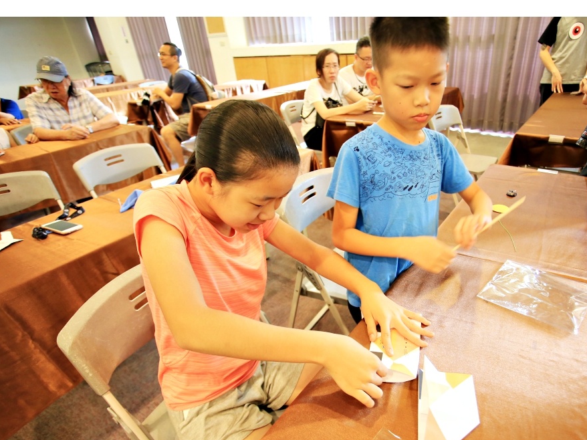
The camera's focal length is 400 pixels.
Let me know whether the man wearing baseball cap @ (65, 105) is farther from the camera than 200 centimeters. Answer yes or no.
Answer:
Yes
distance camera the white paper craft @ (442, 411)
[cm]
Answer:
69.9 centimeters
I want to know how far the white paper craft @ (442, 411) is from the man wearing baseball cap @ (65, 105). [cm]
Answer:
328.7 centimeters
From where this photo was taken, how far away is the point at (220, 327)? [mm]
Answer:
731 millimeters
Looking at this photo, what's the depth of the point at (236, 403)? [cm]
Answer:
93.4 centimeters
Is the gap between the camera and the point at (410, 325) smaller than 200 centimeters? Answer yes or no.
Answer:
Yes
